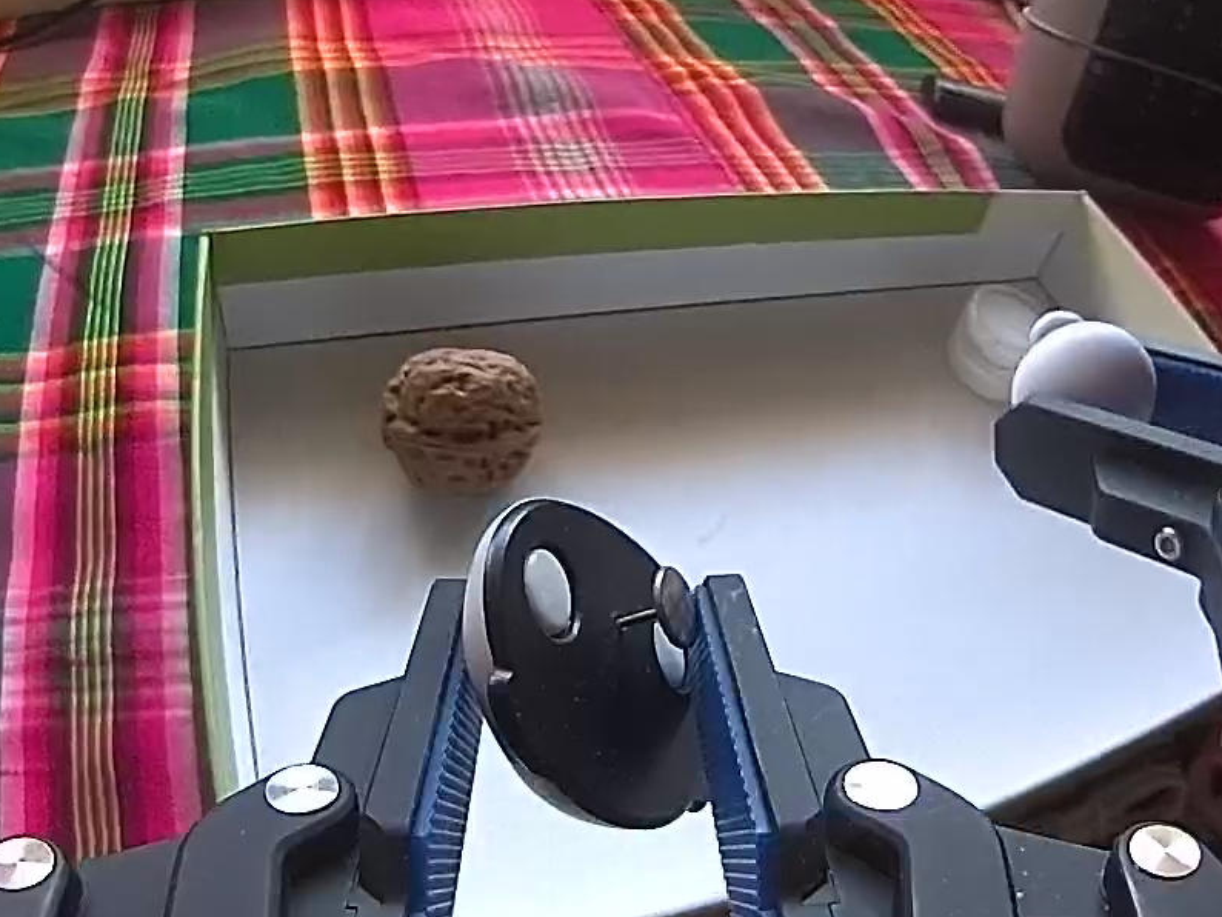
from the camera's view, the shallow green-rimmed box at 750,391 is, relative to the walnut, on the right.
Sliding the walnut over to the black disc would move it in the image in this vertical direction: down.
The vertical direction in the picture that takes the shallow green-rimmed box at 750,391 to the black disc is down.
